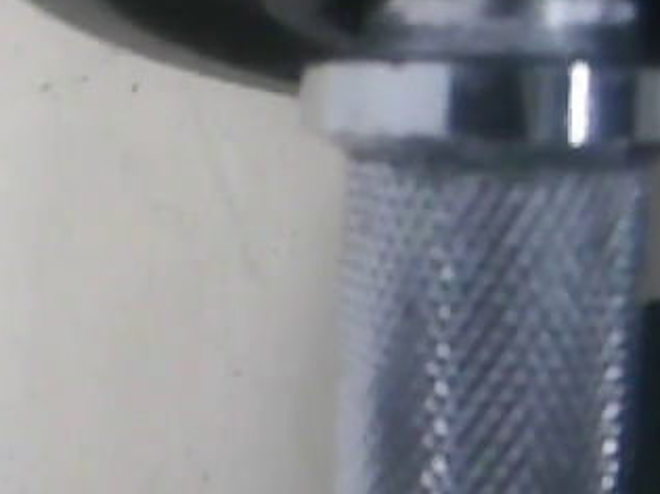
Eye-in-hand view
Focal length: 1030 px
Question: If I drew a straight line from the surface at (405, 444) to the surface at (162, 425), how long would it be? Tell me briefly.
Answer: Just about 76 millimeters.

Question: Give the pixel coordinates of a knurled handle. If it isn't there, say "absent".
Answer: (491, 455)

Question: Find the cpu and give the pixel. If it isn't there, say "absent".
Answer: absent

